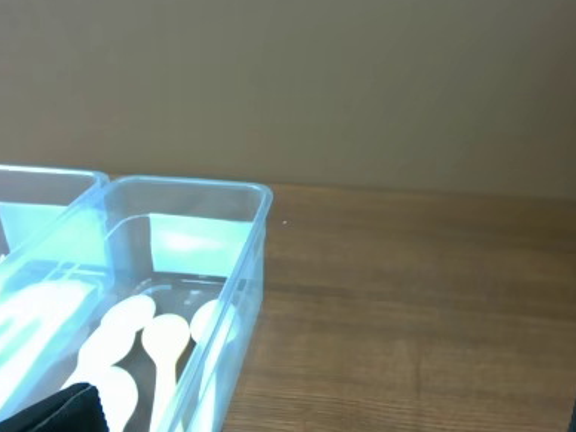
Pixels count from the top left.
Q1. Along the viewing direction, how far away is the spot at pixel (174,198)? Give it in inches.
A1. 16.0 inches

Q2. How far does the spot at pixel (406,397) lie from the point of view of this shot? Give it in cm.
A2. 31.9 centimeters

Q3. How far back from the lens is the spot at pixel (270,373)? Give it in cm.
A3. 34.2 centimeters

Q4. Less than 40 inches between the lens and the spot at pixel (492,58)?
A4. Yep

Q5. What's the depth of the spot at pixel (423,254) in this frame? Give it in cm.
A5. 48.0 centimeters

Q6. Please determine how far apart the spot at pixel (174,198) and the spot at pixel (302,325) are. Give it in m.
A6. 0.147 meters

